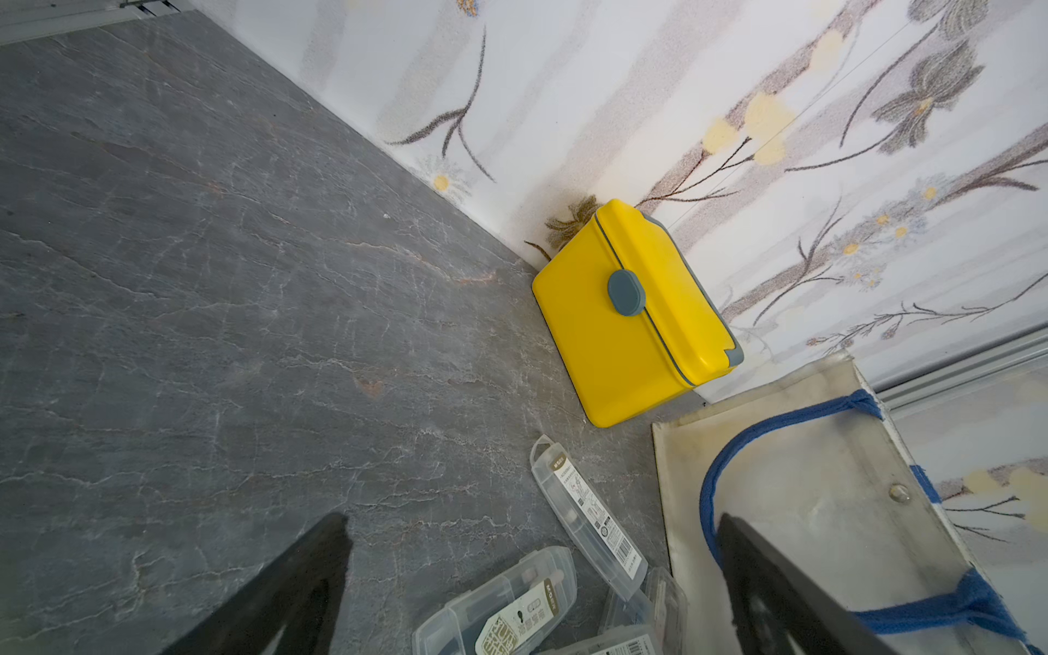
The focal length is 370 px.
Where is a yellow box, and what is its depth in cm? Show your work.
Location: (642, 335)
Edges: (590, 220), (671, 398)
Apparent size = √((671 − 590)² + (398 − 220)²) = 196 px
True size ≈ 19.9 cm
Distance from the camera = focal length × true size ÷ apparent size = 370 × 19.9 ÷ 196 = 37.6 cm
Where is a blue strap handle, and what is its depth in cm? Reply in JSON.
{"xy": [951, 608], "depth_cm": 22.5}
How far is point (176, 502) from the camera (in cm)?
17.6
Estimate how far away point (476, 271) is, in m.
0.423
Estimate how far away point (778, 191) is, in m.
0.484
